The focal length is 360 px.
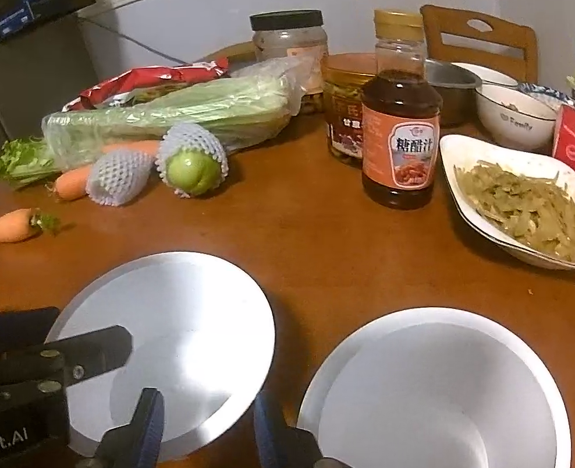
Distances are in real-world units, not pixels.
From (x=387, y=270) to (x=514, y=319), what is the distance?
0.09m

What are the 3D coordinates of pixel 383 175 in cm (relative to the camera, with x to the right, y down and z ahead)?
(7.5, -4.6, 27.0)

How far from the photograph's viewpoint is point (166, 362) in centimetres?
16.9

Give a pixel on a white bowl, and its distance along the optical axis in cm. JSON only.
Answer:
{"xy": [440, 421], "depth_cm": 14.0}

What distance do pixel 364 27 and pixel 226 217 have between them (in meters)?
1.17

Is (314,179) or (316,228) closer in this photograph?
(316,228)

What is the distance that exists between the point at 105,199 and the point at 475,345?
12.89 inches

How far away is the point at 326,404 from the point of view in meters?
0.11

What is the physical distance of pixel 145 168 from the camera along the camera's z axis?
1.064ft

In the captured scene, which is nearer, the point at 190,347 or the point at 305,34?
the point at 190,347

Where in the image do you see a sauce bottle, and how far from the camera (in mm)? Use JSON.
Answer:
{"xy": [400, 140], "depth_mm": 244}

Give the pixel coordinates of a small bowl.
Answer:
[516, 118]

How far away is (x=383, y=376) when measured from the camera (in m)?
0.13

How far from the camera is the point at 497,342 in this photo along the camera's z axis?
12.5 centimetres

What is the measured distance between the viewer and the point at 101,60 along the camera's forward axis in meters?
1.15

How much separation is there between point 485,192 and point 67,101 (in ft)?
4.01

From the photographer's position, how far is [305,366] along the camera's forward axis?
7.16 inches

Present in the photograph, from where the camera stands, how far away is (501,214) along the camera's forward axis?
251 mm

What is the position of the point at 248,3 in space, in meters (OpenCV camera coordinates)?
(-0.084, -0.823, 1.079)

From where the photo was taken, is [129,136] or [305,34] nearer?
[129,136]
